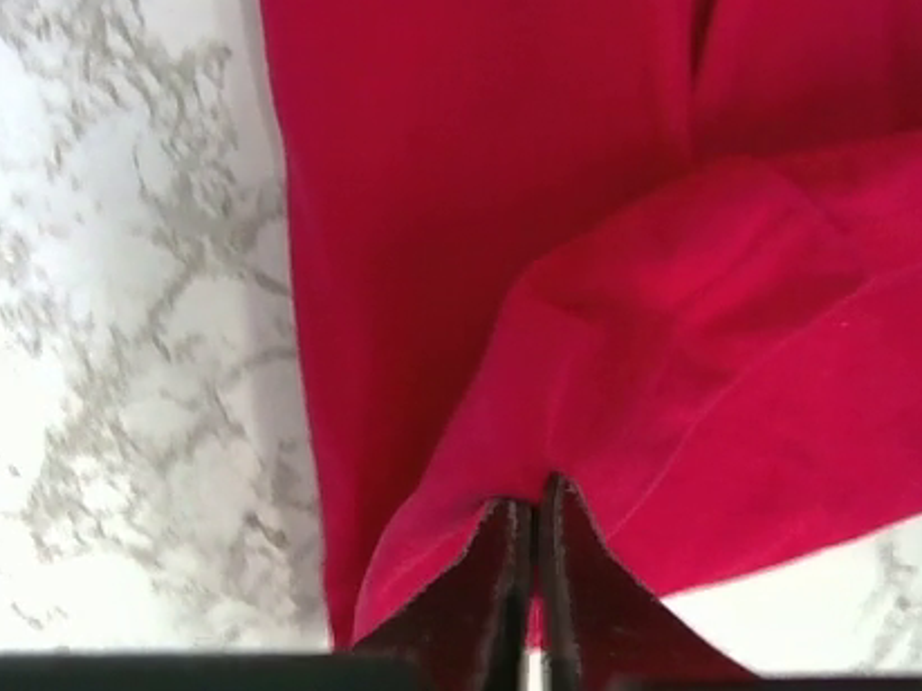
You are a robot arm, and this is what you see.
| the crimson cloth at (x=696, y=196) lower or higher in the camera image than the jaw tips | higher |
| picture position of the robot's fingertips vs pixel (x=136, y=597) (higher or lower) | higher |
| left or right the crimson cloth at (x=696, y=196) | right |
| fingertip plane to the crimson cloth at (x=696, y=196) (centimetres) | 7 |
